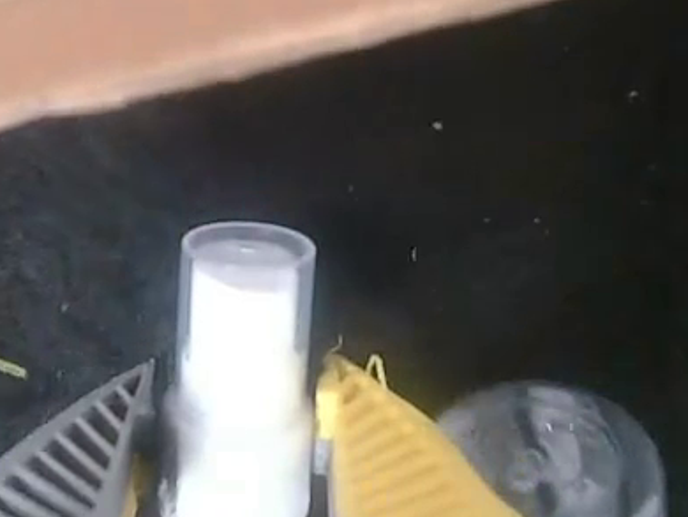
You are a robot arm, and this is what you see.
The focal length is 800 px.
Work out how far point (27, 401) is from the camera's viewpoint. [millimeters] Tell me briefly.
Point (27, 401) has a depth from the camera of 148 mm.
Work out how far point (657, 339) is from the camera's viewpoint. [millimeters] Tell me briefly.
Point (657, 339) has a depth from the camera of 150 mm.
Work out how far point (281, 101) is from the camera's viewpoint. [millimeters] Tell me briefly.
Point (281, 101) has a depth from the camera of 125 mm.
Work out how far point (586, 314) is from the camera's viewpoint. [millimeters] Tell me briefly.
Point (586, 314) has a depth from the camera of 147 mm.
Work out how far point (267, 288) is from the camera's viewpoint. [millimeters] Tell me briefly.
Point (267, 288) has a depth from the camera of 108 mm.
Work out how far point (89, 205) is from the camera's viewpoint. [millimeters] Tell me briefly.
Point (89, 205) has a depth from the camera of 130 mm.
